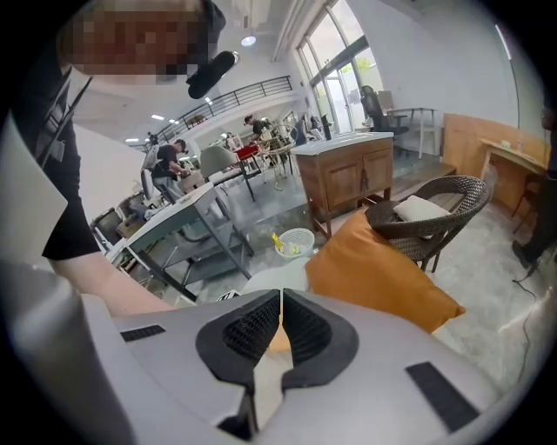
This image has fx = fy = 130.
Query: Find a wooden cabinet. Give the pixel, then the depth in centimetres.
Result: (x=348, y=169), 68.7 centimetres
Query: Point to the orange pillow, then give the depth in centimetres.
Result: (x=373, y=269), 34.6 centimetres
